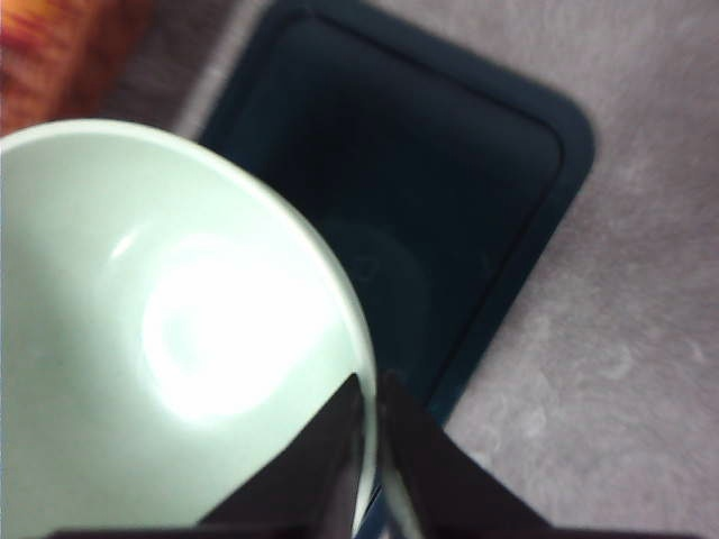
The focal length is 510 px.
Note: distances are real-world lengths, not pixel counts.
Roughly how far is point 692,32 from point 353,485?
0.219 m

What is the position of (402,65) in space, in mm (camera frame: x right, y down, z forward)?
(14, -87, 218)

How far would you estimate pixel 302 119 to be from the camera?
22.5cm

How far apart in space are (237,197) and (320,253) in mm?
40

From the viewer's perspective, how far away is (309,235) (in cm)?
10.8

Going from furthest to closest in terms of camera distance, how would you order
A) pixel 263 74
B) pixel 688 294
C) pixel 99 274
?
1. pixel 263 74
2. pixel 688 294
3. pixel 99 274

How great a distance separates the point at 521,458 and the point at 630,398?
5.0 centimetres

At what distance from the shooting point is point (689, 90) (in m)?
0.204

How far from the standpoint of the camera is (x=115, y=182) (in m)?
0.136

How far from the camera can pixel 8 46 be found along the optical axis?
0.637ft

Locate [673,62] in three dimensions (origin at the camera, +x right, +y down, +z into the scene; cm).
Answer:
(12.2, -8.3, 20.5)

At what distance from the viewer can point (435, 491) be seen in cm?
7.4

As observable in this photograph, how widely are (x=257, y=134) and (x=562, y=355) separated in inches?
6.40

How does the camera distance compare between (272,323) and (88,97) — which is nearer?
(272,323)

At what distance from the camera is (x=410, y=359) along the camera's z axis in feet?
0.712

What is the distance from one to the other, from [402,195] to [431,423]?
0.135 meters

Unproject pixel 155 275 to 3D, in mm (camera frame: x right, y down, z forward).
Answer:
(-67, 2, 160)

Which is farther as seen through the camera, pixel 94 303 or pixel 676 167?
pixel 676 167

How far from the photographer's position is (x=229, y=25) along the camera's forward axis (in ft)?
0.766

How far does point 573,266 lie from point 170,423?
0.163 meters

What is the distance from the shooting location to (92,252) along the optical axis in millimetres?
152

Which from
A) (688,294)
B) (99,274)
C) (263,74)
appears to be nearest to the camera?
(99,274)

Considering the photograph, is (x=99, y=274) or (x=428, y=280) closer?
(x=99, y=274)
